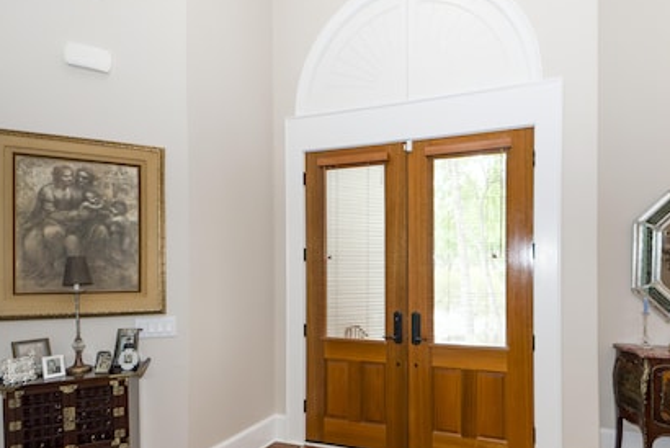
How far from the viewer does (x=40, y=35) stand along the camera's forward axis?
9.79 ft

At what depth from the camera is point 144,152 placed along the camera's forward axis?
3.10 meters

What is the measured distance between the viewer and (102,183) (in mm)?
3009

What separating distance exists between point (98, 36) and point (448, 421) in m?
3.54

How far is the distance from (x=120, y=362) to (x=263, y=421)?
4.73 feet

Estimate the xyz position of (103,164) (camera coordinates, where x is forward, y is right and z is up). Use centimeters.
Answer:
(302, -142, 36)

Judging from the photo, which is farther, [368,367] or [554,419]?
[368,367]

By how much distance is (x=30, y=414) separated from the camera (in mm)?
2465

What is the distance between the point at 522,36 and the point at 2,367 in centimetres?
384

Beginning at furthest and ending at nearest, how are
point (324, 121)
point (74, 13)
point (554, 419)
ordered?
point (324, 121) > point (74, 13) > point (554, 419)

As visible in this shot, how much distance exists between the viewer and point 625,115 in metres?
3.05

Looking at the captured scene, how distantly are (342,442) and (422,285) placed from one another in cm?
150

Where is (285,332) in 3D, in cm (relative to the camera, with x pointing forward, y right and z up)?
(377, -40, -98)

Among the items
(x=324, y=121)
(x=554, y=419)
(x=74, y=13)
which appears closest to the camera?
(x=554, y=419)

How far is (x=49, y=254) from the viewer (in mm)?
2863

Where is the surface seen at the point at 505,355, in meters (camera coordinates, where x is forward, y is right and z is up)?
(2.80, 1.25, -0.96)

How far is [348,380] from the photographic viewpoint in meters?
3.43

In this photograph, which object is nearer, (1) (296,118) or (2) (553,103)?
(2) (553,103)

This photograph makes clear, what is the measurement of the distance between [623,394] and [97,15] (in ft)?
14.5

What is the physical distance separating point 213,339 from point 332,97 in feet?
7.12

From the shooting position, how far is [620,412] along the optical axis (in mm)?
2744

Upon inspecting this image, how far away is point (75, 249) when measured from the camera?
2.91m
